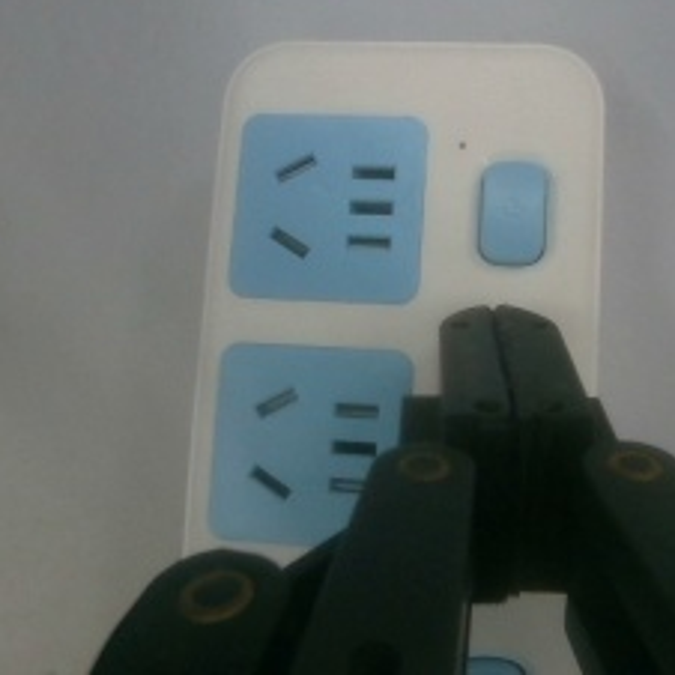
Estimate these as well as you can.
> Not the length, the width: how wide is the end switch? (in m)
0.012 m
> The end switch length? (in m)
0.018 m
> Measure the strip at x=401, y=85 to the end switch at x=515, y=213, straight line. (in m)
0.032 m
